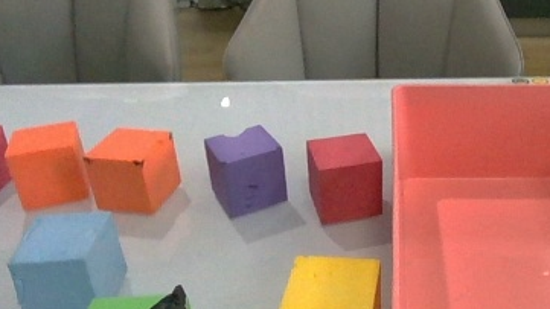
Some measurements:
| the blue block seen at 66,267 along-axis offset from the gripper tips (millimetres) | 263 |
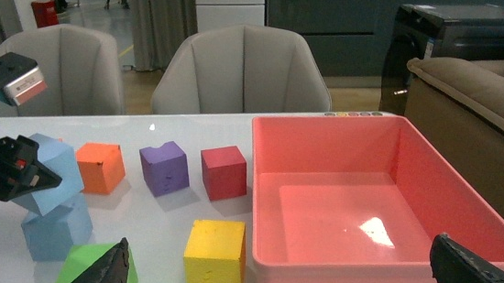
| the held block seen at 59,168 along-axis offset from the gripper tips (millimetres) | 279 |
